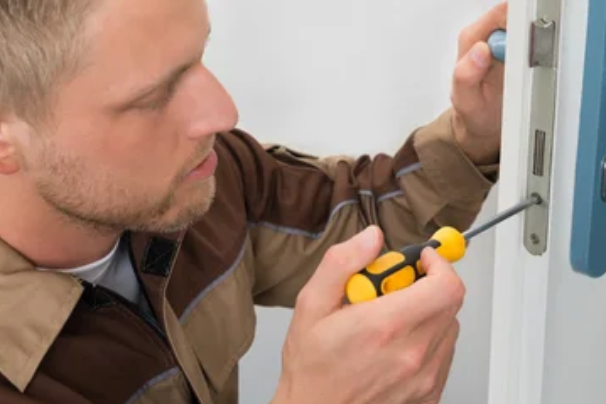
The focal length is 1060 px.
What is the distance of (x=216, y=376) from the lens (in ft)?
3.60

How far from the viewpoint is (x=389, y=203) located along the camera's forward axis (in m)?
1.12

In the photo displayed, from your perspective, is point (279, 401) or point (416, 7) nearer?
point (279, 401)

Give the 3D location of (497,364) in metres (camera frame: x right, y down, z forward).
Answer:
(0.14, 0.11, 0.75)

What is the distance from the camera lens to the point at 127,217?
95cm

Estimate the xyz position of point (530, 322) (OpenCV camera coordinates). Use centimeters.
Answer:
(16, 8, 73)

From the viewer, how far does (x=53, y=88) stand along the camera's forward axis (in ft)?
2.90

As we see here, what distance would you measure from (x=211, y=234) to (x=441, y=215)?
0.24 meters

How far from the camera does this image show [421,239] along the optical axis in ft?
3.68

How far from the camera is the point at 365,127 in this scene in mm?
1315

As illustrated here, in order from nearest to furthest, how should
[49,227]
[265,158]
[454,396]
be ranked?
[49,227]
[265,158]
[454,396]

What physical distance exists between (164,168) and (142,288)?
0.13 metres

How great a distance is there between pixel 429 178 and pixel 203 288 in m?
0.25

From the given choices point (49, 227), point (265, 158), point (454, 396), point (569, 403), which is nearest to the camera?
point (569, 403)

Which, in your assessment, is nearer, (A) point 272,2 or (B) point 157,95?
(B) point 157,95

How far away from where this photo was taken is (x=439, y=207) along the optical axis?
107cm

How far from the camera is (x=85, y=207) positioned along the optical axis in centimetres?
94

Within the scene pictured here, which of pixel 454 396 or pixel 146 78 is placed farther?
pixel 454 396

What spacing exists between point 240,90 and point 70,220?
46 centimetres

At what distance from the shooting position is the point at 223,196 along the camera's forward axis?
3.69 feet

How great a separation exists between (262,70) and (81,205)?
469 millimetres

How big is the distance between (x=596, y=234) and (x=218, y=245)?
1.60 ft

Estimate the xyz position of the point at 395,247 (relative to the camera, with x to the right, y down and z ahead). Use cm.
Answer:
(10, 5, 113)
